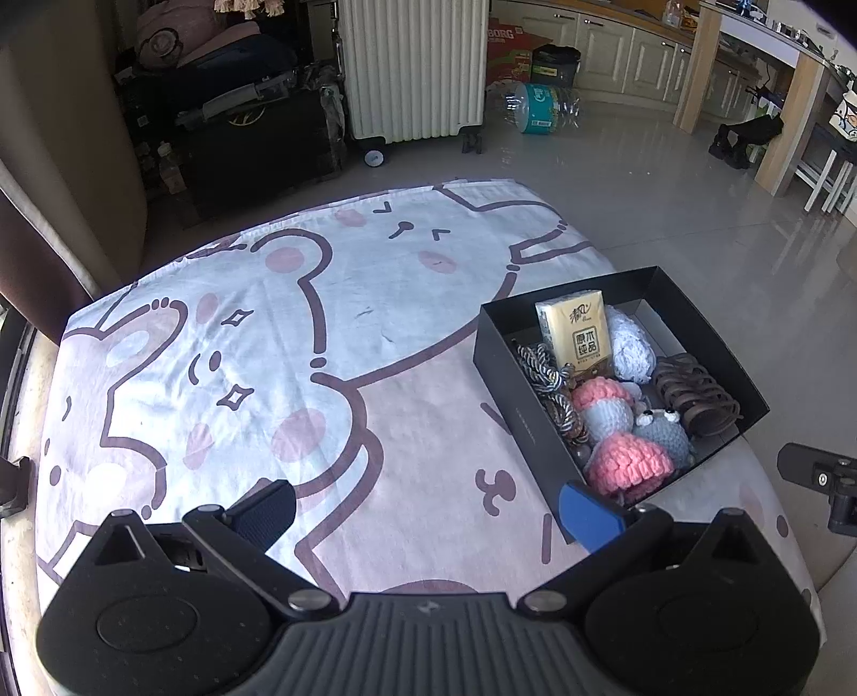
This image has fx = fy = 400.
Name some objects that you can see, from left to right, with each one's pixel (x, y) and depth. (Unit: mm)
1. large plastic water bottle: [533, 108]; 928 mm
2. striped rope bundle: [545, 379]; 264 mm
3. black trash bin: [552, 65]; 977 mm
4. striped rope bundle: [568, 422]; 238 mm
5. crocheted plush toy: [604, 406]; 260 mm
6. crocheted plush toy: [628, 468]; 221 mm
7. crocheted plush toy: [634, 357]; 296 mm
8. crocheted plush toy: [663, 428]; 249 mm
9. black open box: [673, 325]; 329 mm

